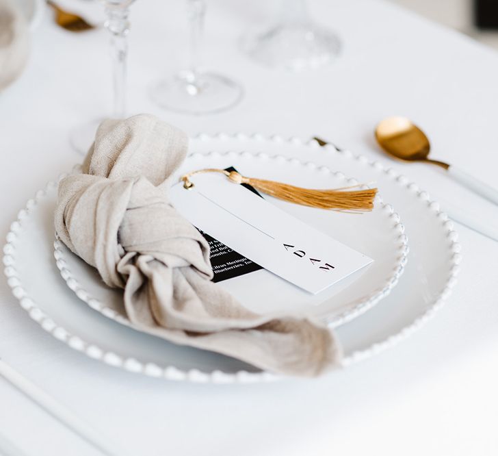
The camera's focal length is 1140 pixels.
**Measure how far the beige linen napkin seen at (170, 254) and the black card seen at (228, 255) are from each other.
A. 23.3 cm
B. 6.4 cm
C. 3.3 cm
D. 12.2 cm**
B.

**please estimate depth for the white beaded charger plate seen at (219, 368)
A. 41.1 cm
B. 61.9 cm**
B.

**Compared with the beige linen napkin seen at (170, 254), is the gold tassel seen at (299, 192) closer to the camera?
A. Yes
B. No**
B.

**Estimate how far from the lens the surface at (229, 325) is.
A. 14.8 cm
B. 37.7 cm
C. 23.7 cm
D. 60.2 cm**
D.

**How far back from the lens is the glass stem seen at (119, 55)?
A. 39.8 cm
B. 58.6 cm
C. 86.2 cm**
C.

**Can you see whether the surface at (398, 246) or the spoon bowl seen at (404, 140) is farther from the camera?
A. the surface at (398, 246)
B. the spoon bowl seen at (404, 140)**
B.

